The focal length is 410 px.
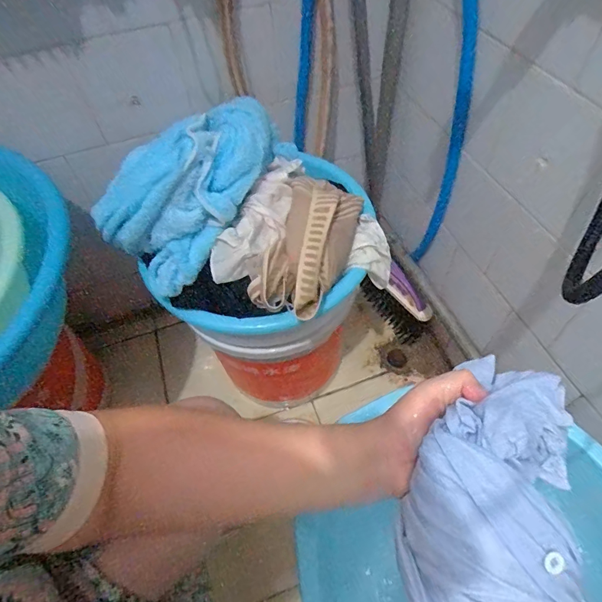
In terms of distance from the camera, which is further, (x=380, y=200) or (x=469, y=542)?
(x=380, y=200)

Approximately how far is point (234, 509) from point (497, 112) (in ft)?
1.807

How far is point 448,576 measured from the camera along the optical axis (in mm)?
246

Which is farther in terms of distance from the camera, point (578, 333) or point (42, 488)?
point (578, 333)

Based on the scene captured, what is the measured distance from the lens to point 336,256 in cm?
52.0

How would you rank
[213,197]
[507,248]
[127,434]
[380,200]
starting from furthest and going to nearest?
[380,200] → [507,248] → [213,197] → [127,434]

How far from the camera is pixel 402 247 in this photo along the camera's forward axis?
836 millimetres

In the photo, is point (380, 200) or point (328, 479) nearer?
point (328, 479)

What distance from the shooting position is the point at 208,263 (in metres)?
0.494

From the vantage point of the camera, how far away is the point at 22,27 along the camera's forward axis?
0.444 metres

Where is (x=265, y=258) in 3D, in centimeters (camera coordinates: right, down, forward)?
(-4.3, -5.1, 49.4)

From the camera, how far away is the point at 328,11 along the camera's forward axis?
1.994ft

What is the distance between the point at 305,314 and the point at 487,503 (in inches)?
11.11

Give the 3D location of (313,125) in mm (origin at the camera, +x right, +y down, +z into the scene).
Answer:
(23, -321, 741)

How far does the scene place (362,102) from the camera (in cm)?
68.3

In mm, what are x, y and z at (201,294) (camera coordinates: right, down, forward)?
(-124, -8, 505)

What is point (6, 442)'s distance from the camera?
240 mm

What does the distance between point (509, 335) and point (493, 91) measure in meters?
0.349

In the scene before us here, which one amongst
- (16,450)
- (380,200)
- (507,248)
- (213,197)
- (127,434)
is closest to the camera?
(16,450)

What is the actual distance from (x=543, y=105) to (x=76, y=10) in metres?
0.550

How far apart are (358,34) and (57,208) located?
51.7 cm

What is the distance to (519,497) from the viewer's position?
247 mm

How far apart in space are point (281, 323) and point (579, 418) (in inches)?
17.36
